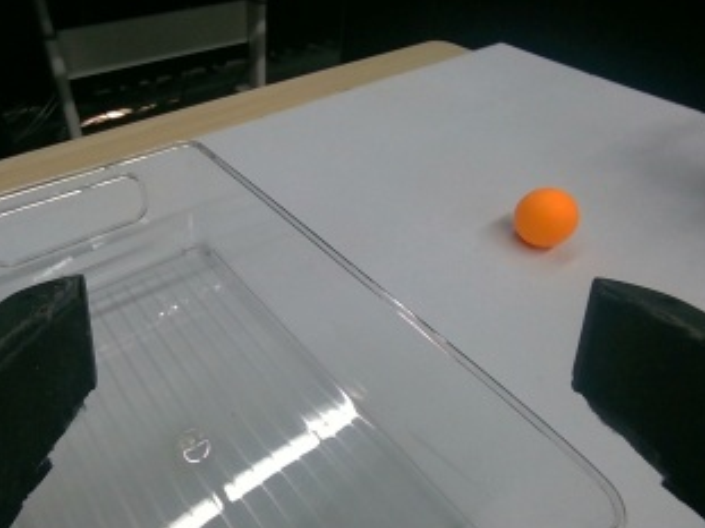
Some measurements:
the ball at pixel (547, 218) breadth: 0.04 metres
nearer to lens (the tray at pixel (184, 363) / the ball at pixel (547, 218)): the tray
